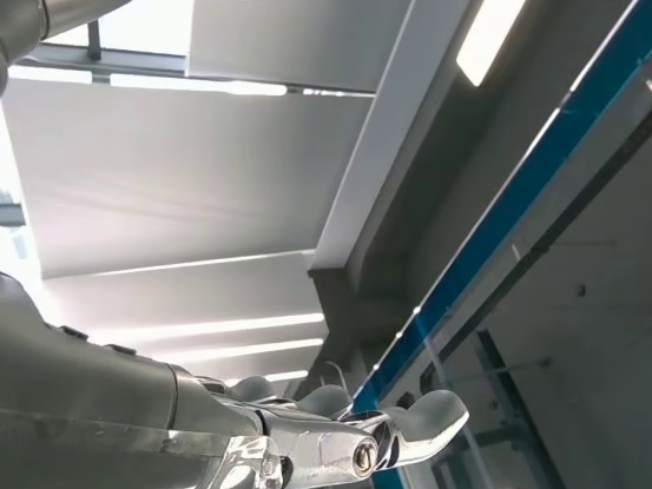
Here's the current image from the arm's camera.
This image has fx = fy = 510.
The spot at x=280, y=296 is it farther from camera than the spot at x=289, y=79? Write 1 for yes and 0 for no.
Answer: 1
The spot at x=538, y=71 is it farther from camera than the spot at x=238, y=156? Write 1 for yes and 0 for no.
Answer: 0
Let me know whether the spot at x=390, y=119 is farther from the camera than 2 m. Write 1 for yes and 0 for no.
Answer: 1
Compute the depth of the spot at x=71, y=228 in camera coordinates. Use m. Digits only.
Answer: 3.23
Roughly how far is the spot at x=238, y=156 from the spot at x=289, y=79 in the actual scene? Use m. Digits only.
Answer: 0.58
Now find how far the spot at x=79, y=198 is from the spot at x=390, y=119. Use m. Digits only.
Answer: 1.92
depth from camera for the spot at x=79, y=198
Use m. Digits only.
Answer: 3.07
How far is the spot at x=538, y=71 from the spot at x=280, y=296? Use m. Digits only.
Answer: 2.31
